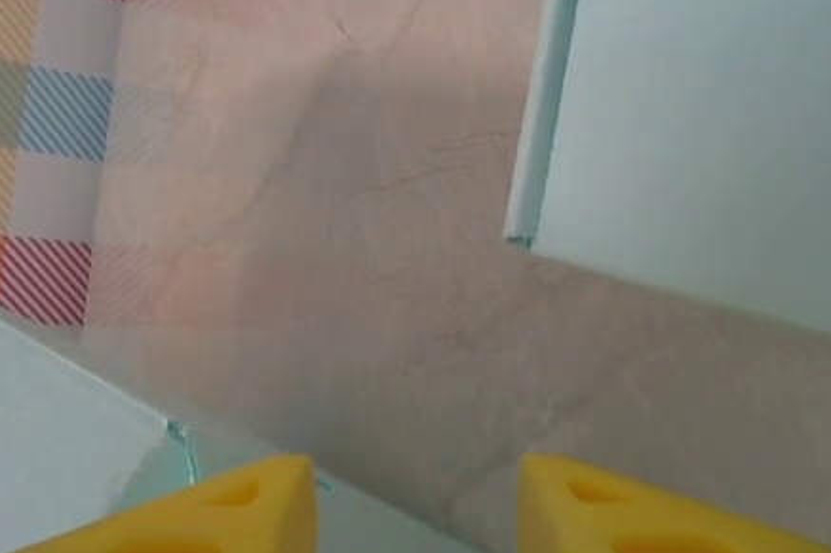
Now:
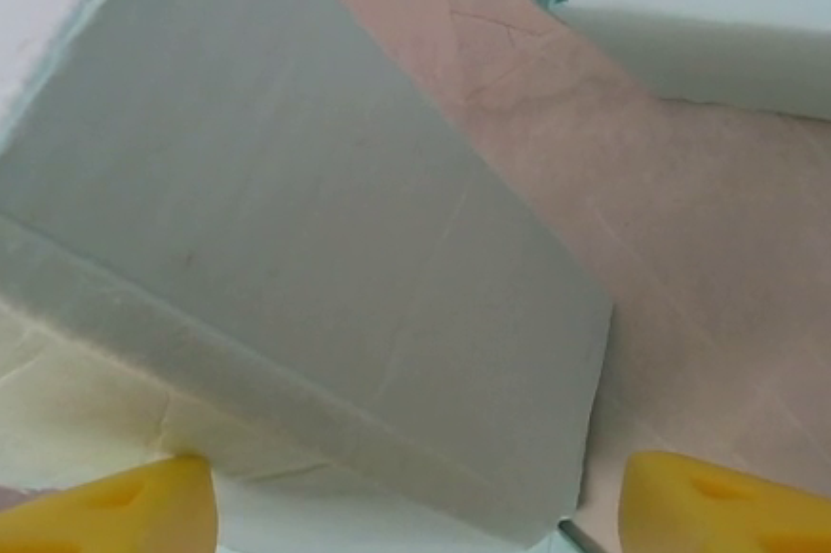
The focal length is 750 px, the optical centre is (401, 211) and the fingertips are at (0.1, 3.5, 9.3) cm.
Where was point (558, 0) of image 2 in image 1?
[527, 247]
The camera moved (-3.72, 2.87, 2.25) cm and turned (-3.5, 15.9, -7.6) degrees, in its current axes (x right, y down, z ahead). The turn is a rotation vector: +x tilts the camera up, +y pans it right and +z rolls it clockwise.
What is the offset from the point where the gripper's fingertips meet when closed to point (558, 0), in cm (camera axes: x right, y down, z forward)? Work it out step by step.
Match in image 1: (527, 247)
Lens distortion: small
Without the rotation = (527, 247) rotated by (3.5, -15.9, 7.6) degrees = (315, 203)
Disparity in x = 315 - 558 = -243 px
Pixels from centre = 315 - 401 = -86 px
Depth = (focal length · move right - pixels from centre · move ahead) / disparity = (750 · (-3.72) - (-86) · 2.25) / (-243) = (-2790 - (-193.5)) / (-243) = -2596.5 / (-243) = 10.7 cm
Right of the camera = (x - centre x) · depth / focal length = (558 - 401) · 10.7 / 750 = 2.2 cm
Down from the camera = (y - centre y) · depth / focal length = (0 - 211) · 10.7 / 750 = -3.0 cm
From the fingertips = (right, down, depth) - fingertips = (2.2, -3.0, 10.7) - (0.1, 3.5, 9.3) = (2.1, -6.5, 1.4) cm
Would closing now pinch that exact spot? no
